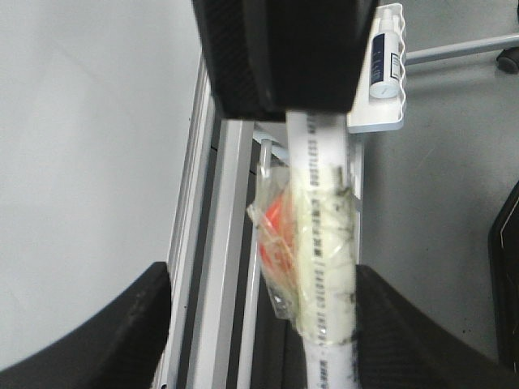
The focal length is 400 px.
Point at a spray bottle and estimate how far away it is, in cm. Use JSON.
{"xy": [382, 66], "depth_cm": 56.3}
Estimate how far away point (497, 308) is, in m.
0.808
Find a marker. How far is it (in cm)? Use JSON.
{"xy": [323, 268], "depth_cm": 9.8}
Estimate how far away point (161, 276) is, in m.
0.102
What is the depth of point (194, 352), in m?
0.250
